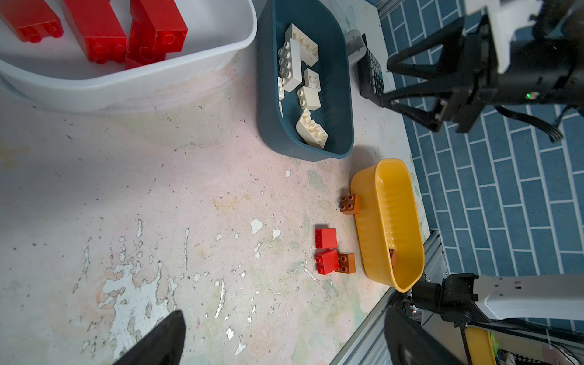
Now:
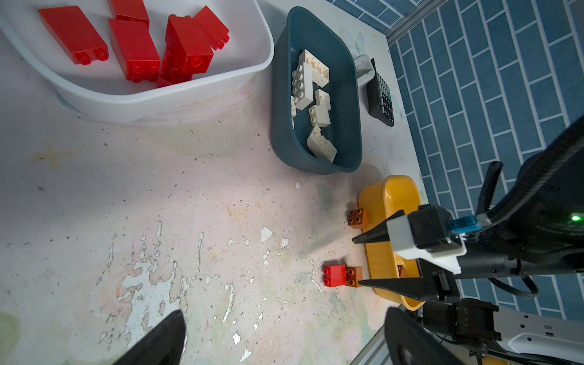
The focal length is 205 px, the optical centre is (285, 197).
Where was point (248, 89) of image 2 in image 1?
[231, 70]
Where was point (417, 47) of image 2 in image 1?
[410, 21]
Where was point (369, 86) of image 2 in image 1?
[360, 64]
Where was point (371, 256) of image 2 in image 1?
[364, 241]
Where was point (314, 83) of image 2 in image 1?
[302, 62]
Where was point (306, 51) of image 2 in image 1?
[293, 26]
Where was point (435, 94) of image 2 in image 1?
hidden
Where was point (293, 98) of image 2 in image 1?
[280, 79]
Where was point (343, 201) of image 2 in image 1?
[335, 187]
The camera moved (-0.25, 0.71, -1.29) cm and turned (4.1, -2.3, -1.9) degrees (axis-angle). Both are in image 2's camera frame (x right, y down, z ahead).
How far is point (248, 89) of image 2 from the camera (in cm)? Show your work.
Same point in image 1: (231, 70)
Lens distortion: small, but non-square pixels can throw off triangulation
Depth ≈ 31.9 cm
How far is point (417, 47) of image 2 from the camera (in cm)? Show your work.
Same point in image 1: (410, 21)
Lens distortion: small, but non-square pixels can throw off triangulation
Depth ≈ 70.2 cm
